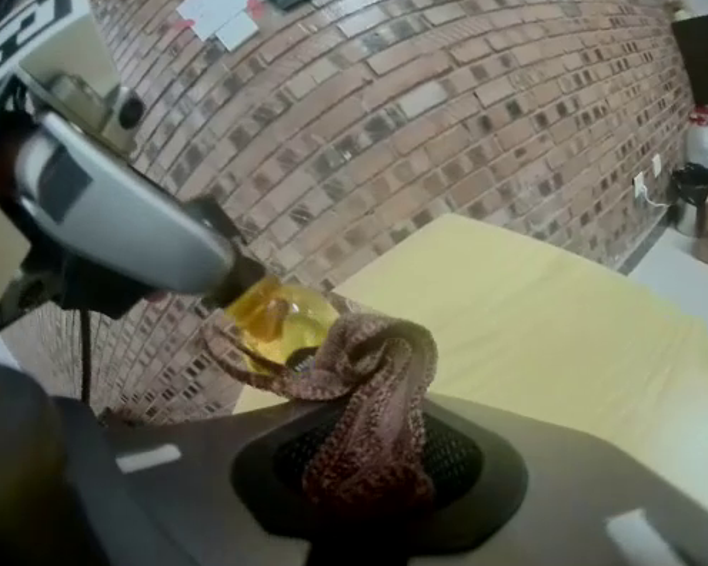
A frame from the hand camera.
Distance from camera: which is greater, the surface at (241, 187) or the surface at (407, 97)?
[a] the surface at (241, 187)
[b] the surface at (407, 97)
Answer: [a]
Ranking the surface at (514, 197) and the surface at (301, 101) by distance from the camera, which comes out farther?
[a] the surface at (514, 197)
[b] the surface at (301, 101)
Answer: [a]
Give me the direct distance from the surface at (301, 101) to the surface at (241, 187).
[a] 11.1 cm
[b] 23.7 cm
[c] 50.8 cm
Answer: [b]
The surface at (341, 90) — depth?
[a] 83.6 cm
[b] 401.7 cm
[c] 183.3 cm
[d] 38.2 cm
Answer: [d]
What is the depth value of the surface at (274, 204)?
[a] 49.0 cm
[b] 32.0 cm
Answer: [a]
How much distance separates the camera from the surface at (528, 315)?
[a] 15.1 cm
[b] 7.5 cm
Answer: [a]
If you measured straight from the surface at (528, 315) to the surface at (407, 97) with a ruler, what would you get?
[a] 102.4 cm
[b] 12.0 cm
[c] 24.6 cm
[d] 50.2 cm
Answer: [d]
